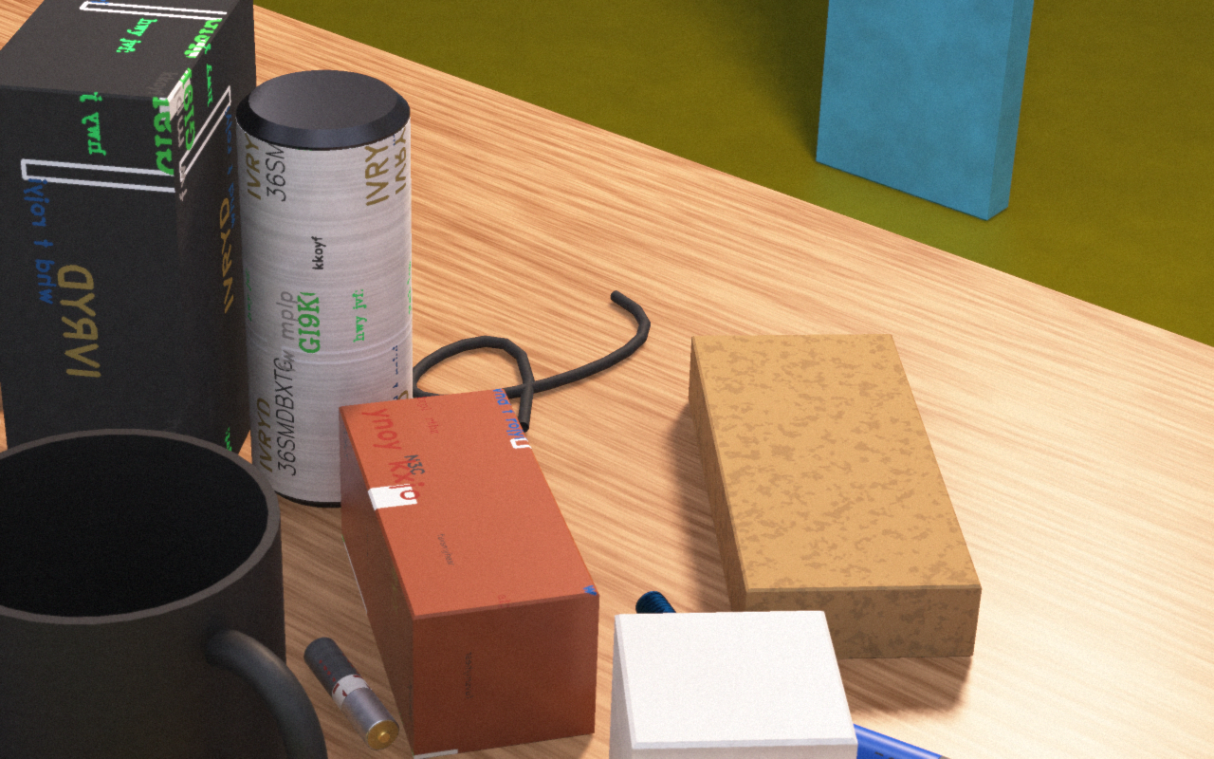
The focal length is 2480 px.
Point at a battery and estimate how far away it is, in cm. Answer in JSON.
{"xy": [351, 694], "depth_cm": 70.4}
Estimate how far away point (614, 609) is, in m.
0.76
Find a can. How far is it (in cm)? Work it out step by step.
Position in the image: (322, 267)
Opposite edges: (322, 70), (326, 507)
Size in the image = √((326 - 322)² + (507 - 70)²) = 437 px
Real size ≈ 14.0 cm
Distance = focal length × real size / size in the image = 2480 × 14.0 / 437 = 79.5 cm
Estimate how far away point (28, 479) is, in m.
0.67
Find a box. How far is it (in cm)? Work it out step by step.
Position in the image: (831, 492)
Opposite edges: (713, 520), (940, 474)
Size in the image = √((940 - 713)² + (520 - 474)²) = 232 px
Real size ≈ 7.3 cm
Distance = focal length × real size / size in the image = 2480 × 7.3 / 232 = 78.0 cm
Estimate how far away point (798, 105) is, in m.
3.41
